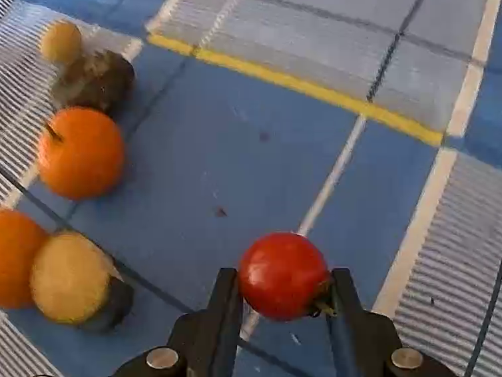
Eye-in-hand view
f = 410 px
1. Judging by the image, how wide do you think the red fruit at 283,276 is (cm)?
2.5 cm
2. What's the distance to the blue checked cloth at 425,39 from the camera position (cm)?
19.1 cm
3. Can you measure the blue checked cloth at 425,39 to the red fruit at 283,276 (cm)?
14.6 cm
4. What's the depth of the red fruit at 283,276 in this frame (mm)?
106 mm
